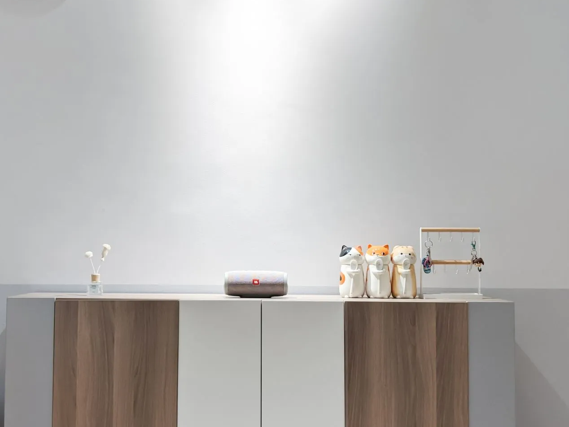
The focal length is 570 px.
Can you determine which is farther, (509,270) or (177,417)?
(509,270)

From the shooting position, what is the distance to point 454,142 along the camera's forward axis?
2.49 meters

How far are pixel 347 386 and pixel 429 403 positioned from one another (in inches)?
11.3

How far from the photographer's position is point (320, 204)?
2.42 metres

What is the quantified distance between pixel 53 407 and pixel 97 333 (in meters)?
0.29

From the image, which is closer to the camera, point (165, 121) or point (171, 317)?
point (171, 317)

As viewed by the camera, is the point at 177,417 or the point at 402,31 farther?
the point at 402,31

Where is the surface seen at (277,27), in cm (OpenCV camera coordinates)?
(-3, -79, 247)

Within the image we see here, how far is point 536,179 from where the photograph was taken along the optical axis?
98.4 inches

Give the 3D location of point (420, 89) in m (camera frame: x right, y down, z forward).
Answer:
(0.58, -0.53, 2.50)

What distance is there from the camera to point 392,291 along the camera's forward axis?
2.20m

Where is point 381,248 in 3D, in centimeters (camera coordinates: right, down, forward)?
(36, 13, 219)

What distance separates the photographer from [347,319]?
6.68ft

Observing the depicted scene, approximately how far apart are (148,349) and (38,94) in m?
1.19

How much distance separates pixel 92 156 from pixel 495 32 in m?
1.80

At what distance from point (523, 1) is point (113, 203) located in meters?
1.95

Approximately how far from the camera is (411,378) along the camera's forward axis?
201cm

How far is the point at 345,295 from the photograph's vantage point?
2173 millimetres

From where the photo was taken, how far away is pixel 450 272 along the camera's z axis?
95.9 inches

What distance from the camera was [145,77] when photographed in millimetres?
2405

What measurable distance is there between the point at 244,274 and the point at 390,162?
0.82m
